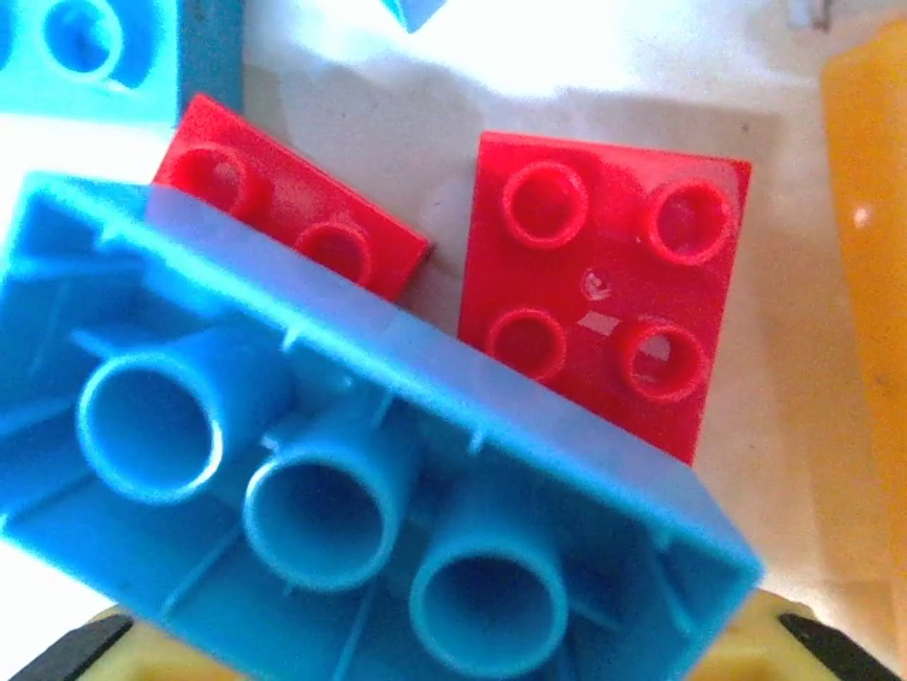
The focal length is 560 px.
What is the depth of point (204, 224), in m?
0.05
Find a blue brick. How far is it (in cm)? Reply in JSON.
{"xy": [411, 20], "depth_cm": 7.7}
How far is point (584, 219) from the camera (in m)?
0.07
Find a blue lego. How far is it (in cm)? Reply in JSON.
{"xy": [427, 510], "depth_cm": 5.7}
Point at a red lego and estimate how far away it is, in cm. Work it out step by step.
Pixel: (603, 247)
Edge pixels: (467, 262), (721, 313)
Apparent size = sqrt((721 - 467)**2 + (313 - 262)**2) = 259 px
True size ~ 3.1 cm
Depth = focal length * true size / apparent size = 560 * 3.1 / 259 = 6.7 cm
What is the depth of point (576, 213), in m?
0.06
